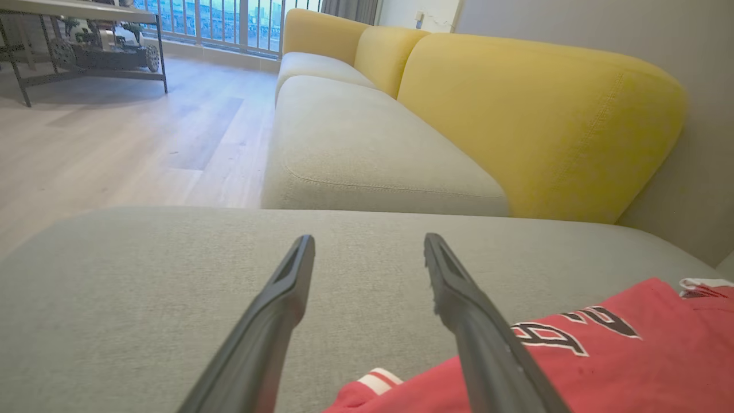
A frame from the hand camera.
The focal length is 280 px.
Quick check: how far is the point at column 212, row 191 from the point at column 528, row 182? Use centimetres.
Looks like 99.2 cm.

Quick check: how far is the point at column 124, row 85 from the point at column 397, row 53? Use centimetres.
Looks like 177.5 cm.

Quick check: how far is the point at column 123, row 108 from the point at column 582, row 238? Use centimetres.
Looks like 203.1 cm.

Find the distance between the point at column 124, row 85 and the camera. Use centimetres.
It's roughly 176.3 cm from the lens.

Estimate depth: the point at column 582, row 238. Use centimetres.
45.3 cm from the camera.

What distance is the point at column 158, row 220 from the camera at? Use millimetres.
The camera is 297 mm from the point at column 158, row 220.

